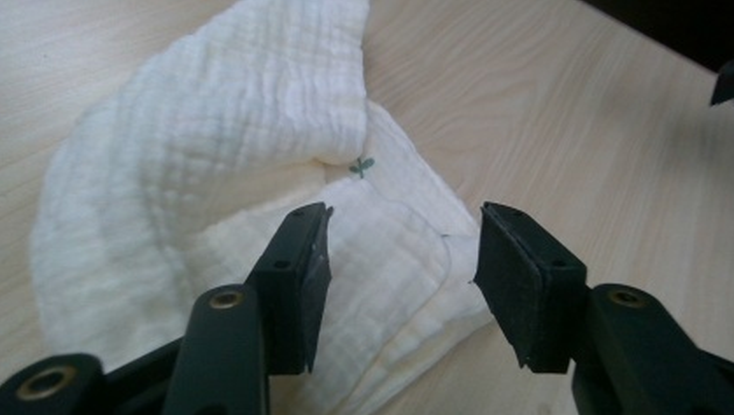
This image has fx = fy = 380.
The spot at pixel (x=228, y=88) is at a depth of 6 in.
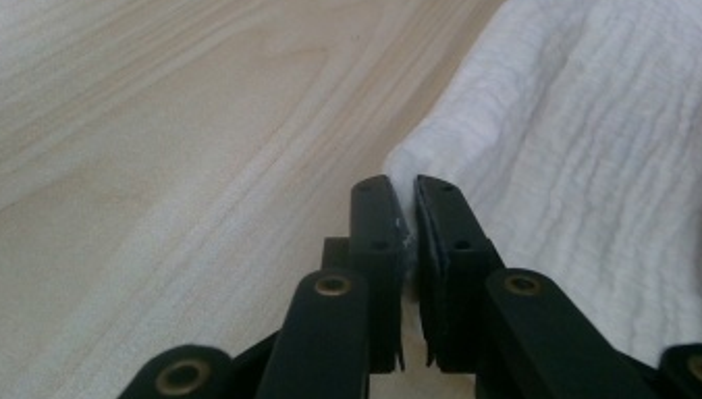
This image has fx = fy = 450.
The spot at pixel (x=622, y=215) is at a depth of 6 in.
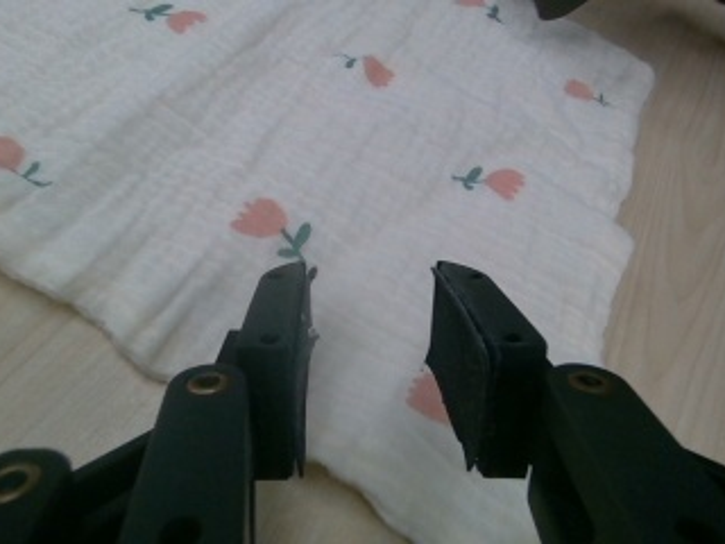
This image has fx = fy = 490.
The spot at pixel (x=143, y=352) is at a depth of 5 in.
